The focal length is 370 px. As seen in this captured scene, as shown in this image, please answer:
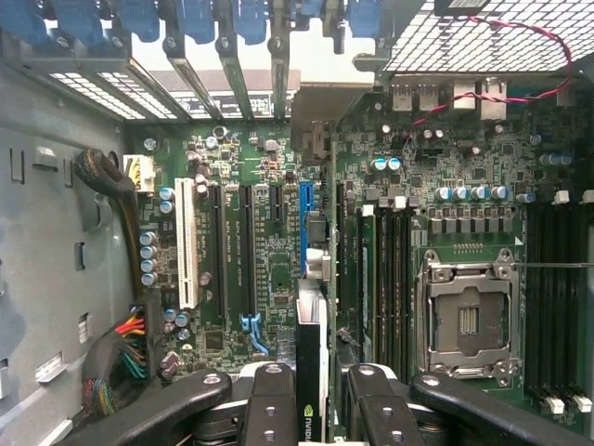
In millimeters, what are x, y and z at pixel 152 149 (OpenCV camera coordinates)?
(-98, -53, 247)

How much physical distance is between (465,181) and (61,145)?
0.249 metres

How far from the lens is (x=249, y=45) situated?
139mm

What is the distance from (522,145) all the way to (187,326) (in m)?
0.271

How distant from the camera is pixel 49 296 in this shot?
0.166 meters

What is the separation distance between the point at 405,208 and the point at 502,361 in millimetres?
137

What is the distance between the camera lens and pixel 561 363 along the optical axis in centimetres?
26.7

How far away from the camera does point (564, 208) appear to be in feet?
0.831

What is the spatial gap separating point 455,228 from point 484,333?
0.081m

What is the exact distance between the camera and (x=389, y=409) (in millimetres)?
85

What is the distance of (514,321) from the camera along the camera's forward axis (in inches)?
10.40

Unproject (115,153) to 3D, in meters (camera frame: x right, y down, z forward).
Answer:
(-0.117, -0.047, 0.234)

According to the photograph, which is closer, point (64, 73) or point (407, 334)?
point (64, 73)

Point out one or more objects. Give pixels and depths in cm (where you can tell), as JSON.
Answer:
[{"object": "gpu", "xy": [309, 358]}, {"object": "motherboard", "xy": [251, 187], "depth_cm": 24.4}]

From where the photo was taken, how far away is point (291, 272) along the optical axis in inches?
10.10

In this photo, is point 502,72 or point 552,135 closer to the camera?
point 502,72

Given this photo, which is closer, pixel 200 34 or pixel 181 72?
pixel 200 34

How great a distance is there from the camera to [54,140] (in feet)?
0.561
